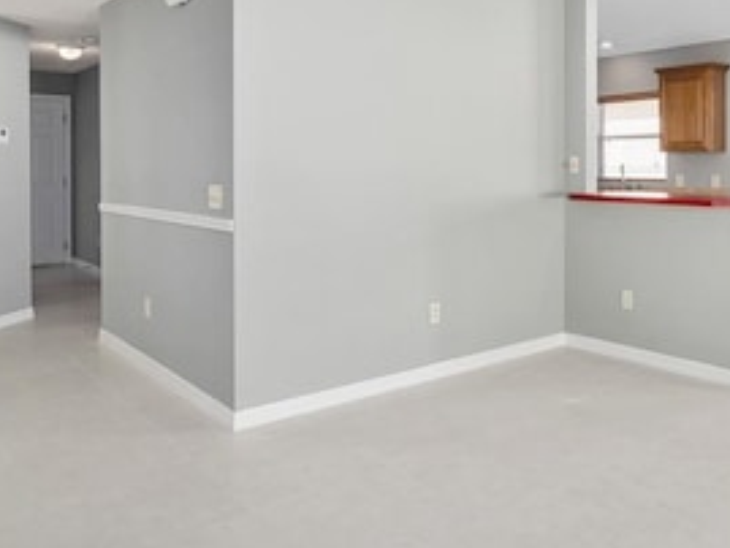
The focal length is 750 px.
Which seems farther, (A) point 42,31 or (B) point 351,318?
(A) point 42,31

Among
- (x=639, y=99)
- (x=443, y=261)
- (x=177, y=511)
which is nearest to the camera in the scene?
(x=177, y=511)

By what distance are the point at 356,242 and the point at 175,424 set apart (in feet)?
4.09

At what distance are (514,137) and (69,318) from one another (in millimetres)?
3954

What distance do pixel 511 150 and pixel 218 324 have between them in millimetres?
2093

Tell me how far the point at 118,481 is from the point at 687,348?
3085 millimetres

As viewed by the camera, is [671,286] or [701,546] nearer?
[701,546]

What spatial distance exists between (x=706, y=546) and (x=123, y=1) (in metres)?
4.56

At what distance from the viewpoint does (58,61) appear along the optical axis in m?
8.52

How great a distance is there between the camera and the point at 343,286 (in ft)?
13.3

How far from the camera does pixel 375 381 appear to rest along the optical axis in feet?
13.9

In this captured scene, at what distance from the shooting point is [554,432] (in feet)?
11.6

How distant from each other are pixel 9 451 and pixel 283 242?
1.47 meters

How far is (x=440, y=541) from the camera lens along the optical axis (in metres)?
2.61

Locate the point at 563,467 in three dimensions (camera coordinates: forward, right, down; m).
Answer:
(3.13, 0.83, 0.78)

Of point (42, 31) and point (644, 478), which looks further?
point (42, 31)

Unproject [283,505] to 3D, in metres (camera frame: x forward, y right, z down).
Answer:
(2.94, -0.28, 0.83)

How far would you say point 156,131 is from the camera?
456 cm

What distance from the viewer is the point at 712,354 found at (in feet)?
13.8

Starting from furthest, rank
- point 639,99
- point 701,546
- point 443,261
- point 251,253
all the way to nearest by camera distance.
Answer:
point 639,99, point 443,261, point 251,253, point 701,546

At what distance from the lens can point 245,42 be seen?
11.7ft

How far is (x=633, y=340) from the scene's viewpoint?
4.63m

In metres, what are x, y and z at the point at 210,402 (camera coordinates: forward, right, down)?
(4.00, -0.75, 0.62)
